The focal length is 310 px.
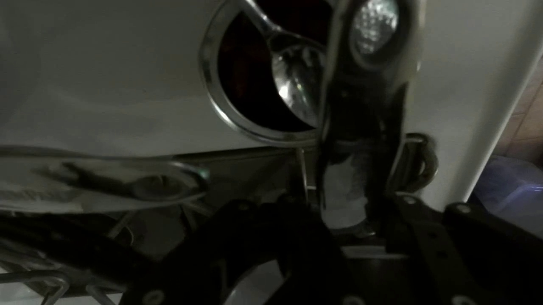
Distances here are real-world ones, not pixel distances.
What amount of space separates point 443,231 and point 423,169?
169 mm

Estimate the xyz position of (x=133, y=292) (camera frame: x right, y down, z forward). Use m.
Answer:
(-0.036, 0.035, 0.079)

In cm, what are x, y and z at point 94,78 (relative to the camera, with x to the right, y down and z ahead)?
(-11.5, -4.8, 20.0)

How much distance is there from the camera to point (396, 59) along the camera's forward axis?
0.093m

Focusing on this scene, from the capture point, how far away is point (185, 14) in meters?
0.177

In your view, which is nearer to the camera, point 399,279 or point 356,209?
point 399,279

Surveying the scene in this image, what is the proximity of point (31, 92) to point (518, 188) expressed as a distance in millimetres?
1601

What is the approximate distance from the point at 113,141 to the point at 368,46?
0.210 m

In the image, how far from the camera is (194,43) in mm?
188

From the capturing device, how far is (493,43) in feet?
0.635

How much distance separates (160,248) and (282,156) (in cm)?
18.2

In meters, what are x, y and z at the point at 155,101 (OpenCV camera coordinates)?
(-0.081, -0.036, 0.214)

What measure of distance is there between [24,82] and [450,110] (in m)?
0.290

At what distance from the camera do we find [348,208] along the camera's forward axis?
5.62 inches

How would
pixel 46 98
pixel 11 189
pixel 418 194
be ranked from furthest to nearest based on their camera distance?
1. pixel 418 194
2. pixel 46 98
3. pixel 11 189

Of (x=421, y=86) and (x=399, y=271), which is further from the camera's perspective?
(x=421, y=86)

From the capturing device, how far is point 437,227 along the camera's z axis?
100 mm

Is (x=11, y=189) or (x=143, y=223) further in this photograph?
(x=143, y=223)

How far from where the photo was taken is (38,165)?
103 mm

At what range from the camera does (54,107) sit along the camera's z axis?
214mm

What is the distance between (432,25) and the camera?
0.186m

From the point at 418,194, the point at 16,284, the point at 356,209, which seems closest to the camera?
the point at 356,209

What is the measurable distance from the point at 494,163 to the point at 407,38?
1637 mm
